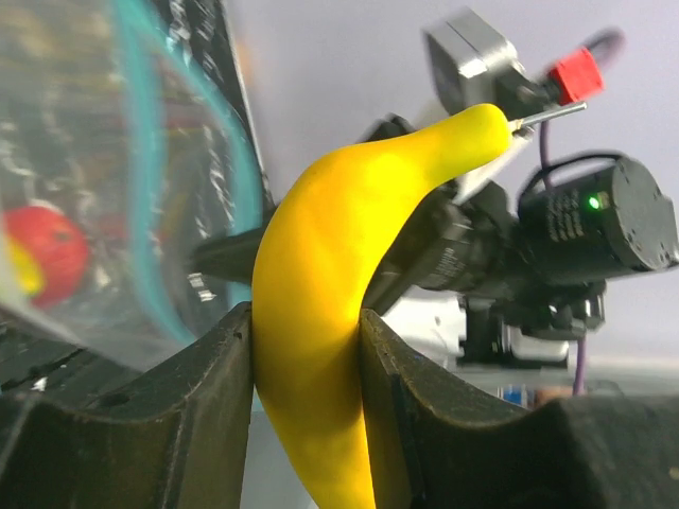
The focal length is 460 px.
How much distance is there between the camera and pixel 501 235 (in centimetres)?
26.9

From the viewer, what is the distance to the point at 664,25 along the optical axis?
21.91 inches

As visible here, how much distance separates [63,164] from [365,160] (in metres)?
0.384

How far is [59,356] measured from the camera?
0.390 meters

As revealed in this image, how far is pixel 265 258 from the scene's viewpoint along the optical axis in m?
0.120

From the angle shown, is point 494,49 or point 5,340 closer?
point 494,49

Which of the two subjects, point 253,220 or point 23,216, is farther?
point 253,220

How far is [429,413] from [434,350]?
1.584 feet

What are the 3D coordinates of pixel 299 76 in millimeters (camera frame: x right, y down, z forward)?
(-62, -276, 711)

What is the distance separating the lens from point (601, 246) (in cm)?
22.7

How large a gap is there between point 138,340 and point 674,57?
699 mm

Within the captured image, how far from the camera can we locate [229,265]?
0.756 feet

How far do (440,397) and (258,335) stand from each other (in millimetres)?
62

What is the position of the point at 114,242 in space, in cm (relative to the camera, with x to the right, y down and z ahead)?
(-22.7, -1.2, 44.8)

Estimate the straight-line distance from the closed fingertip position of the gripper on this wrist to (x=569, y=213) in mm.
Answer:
158

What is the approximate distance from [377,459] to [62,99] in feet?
1.443

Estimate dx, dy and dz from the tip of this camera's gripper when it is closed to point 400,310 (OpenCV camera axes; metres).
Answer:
(0.080, 0.044, 0.378)

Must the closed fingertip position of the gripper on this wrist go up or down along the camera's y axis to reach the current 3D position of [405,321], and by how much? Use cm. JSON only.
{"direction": "down", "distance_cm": 5.7}

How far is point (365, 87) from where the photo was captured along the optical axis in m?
0.686

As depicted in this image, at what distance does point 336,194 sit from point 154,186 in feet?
1.457

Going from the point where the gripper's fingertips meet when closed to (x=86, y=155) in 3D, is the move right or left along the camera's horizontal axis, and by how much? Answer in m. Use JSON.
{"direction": "left", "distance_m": 0.231}

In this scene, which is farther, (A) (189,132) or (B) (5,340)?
(A) (189,132)

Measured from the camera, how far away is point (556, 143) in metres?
0.647

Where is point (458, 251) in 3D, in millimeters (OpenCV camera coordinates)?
(63, -1, 249)

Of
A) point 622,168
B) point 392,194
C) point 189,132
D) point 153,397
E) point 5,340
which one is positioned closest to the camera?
point 153,397

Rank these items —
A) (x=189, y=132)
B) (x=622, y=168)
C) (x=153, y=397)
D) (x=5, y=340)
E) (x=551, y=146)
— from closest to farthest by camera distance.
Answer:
(x=153, y=397)
(x=622, y=168)
(x=5, y=340)
(x=189, y=132)
(x=551, y=146)

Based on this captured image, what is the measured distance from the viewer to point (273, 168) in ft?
2.565
